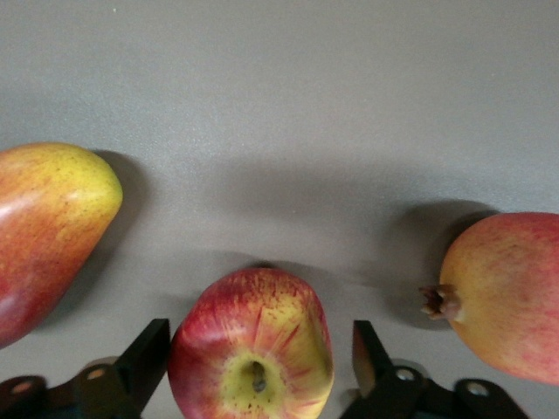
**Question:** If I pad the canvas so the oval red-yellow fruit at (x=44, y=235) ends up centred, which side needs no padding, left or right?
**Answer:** right

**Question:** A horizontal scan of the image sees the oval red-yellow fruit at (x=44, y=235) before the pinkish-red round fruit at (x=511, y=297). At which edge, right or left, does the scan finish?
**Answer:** right

